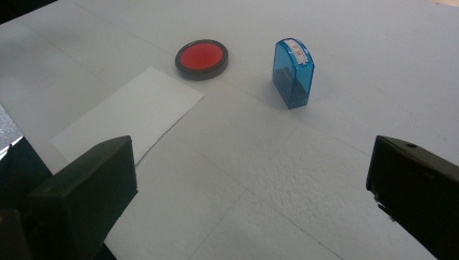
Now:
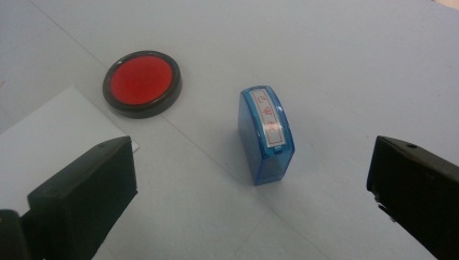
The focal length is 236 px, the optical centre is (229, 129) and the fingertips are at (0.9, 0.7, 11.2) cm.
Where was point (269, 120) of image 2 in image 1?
[297, 50]
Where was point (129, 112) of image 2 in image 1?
[196, 74]
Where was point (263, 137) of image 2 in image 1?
[294, 58]
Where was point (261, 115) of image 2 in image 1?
[292, 48]
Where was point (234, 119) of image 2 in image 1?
[269, 74]
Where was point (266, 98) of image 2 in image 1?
[294, 42]
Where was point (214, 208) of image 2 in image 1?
[263, 123]
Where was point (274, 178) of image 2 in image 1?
[301, 102]
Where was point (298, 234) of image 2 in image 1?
[323, 132]
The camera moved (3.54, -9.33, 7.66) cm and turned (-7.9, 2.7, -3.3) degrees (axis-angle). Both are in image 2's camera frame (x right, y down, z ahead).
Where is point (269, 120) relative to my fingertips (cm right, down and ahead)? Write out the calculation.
Same point in image 1: (297, 50)
Lens distortion: small
Without the rotation = (297, 50) rotated by (7.9, -2.7, 3.3) degrees = (294, 17)
Parallax in y = 17 − 120 = -103 px
Pixels from centre = 17 − 129 = -112 px
Depth = (focal length × move down − pixels from centre × move ahead) / parallax = (236 × (-9.33) − (-112) × 7.66) / (-103) = (-2201.88 − (-857.92)) / (-103) = -1343.96 / (-103) = 13.0 cm
Right of the camera = (x − centre x) × depth / focal length = (269 − 229) × 13.0 / 236 = 2.2 cm
Down from the camera = (y − centre y) × depth / focal length = (120 − 129) × 13.0 / 236 = -0.5 cm
Offset = (right, down, depth) − fingertips = (2.2, -0.5, 13.0) − (0.9, 0.7, 11.2) = (1.3, -1.2, 1.8) cm
Is that point where the fingertips would close? no
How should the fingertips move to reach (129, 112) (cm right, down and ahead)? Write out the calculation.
Same point in image 1: (196, 74)
Lens distortion: small
Without the rotation = (196, 74) rotated by (7.9, -2.7, 3.3) degrees = (187, 35)
Parallax in y = 35 − 112 = -77 px
Pixels from centre = 35 − 129 = -94 px
Depth = (focal length × move down − pixels from centre × move ahead) / parallax = (236 × (-9.33) − (-94) × 7.66) / (-77) = (-2201.88 − (-720.04)) / (-77) = -1481.84 / (-77) = 19.2 cm
Right of the camera = (x − centre x) × depth / focal length = (129 − 229) × 19.2 / 236 = -8.1 cm
Down from the camera = (y − centre y) × depth / focal length = (112 − 129) × 19.2 / 236 = -1.4 cm
Offset = (right, down, depth) − fingertips = (-8.1, -1.4, 19.2) − (0.9, 0.7, 11.2) = (-9.0, -2.1, 8.0) cm
Is that point where the fingertips would close? no
